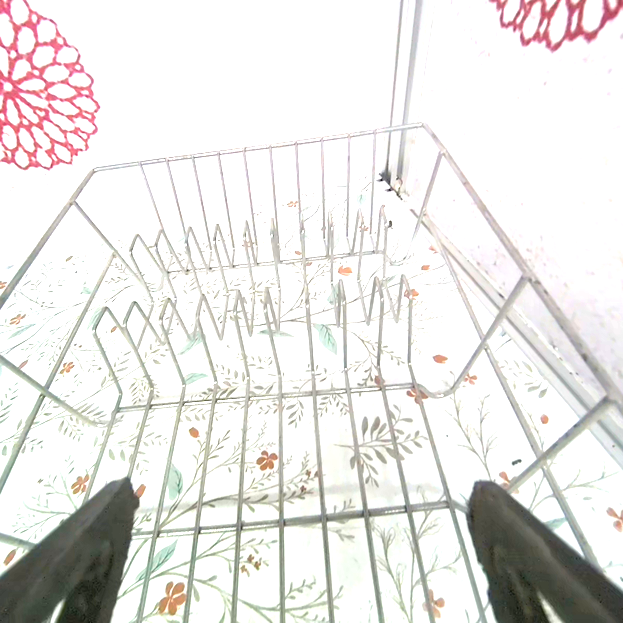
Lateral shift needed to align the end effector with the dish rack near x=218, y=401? It comes to 6.8 cm left.
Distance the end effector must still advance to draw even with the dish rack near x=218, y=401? 16.3 cm forward.
